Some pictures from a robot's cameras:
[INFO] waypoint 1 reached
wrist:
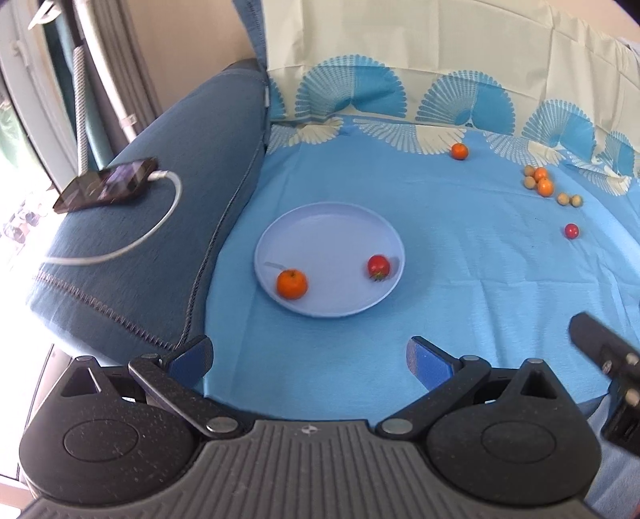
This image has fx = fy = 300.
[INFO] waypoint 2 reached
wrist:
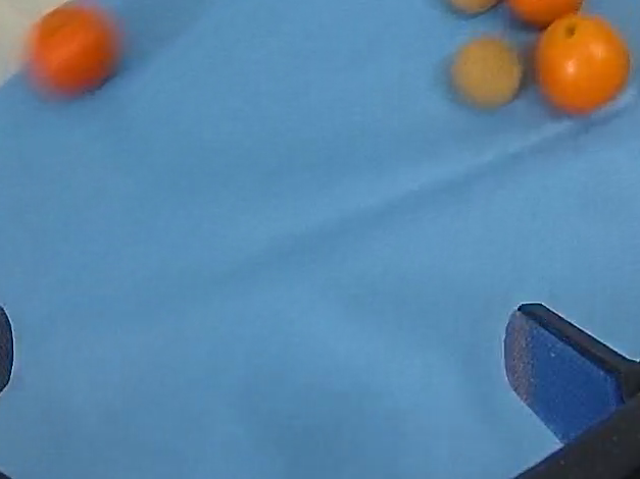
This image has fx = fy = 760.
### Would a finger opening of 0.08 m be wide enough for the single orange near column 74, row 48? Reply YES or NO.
YES

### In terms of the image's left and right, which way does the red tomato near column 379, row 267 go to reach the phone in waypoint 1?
Left

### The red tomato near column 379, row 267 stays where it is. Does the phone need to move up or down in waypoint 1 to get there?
Down

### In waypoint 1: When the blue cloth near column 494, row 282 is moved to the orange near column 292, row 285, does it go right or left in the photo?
Left

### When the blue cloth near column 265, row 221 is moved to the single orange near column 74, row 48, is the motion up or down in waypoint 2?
Up

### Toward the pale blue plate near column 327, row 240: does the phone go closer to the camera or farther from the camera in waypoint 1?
Farther

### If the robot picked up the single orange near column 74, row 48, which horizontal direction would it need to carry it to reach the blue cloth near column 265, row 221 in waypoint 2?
Right

